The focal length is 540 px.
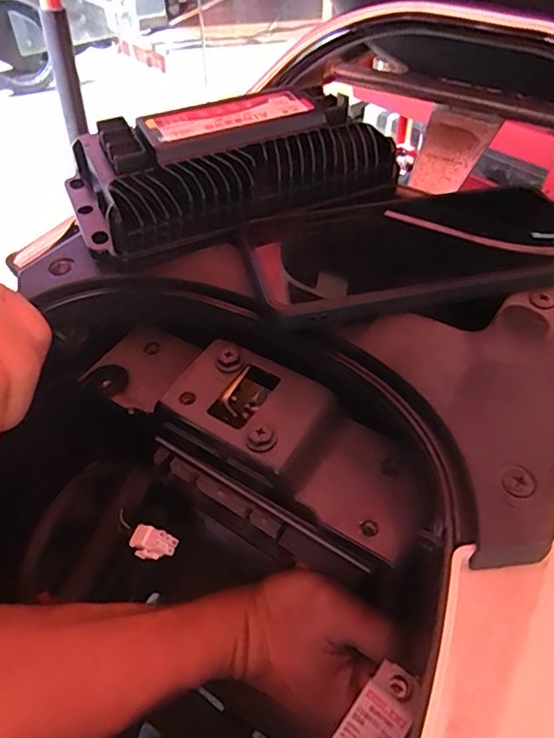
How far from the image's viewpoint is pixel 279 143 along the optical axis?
0.895 ft

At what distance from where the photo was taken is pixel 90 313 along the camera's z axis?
27.0cm

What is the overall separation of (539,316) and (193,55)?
238.4 cm

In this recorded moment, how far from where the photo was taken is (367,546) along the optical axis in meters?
0.22

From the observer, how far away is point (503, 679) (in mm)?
157

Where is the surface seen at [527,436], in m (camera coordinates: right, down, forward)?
(0.089, 0.024, 0.193)

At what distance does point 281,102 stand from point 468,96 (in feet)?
0.47

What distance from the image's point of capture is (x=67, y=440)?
0.41 meters

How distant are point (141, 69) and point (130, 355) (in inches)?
98.82

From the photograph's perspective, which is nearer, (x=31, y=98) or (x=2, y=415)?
(x=2, y=415)

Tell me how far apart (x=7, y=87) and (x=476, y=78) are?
228.1cm

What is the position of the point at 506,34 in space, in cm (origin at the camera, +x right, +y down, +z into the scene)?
(12.4, -18.1, 29.4)

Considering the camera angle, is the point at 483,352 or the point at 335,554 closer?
the point at 483,352

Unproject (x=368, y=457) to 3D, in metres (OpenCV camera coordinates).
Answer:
(0.040, 0.039, 0.238)

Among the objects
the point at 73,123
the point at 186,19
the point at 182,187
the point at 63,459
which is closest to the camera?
the point at 182,187

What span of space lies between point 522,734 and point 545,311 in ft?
0.54

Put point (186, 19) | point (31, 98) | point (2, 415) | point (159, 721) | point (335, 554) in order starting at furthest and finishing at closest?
point (186, 19) → point (31, 98) → point (159, 721) → point (335, 554) → point (2, 415)

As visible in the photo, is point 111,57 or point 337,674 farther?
point 111,57

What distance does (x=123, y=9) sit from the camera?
2390 millimetres

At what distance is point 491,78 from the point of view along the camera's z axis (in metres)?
0.33

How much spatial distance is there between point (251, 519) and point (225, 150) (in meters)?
0.20

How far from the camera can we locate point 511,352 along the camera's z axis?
0.720ft

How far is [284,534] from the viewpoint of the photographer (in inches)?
11.58
